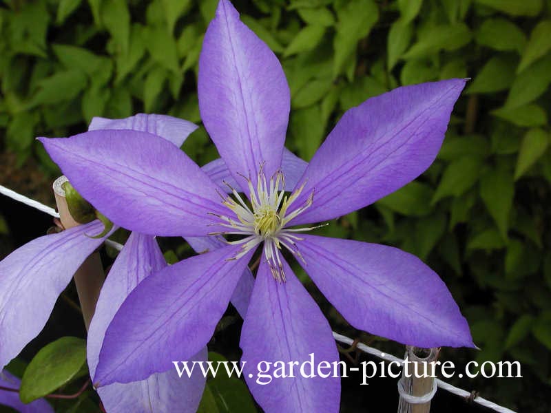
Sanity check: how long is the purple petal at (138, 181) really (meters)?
Roughly 0.068 m

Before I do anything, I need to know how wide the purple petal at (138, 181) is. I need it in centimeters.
Roughly 3.3 cm

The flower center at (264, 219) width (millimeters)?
Roughly 41 mm

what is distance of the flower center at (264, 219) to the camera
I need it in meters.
Roughly 0.352 m

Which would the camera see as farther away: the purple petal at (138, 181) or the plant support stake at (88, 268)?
The plant support stake

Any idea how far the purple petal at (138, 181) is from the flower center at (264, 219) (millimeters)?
Roughly 47 mm

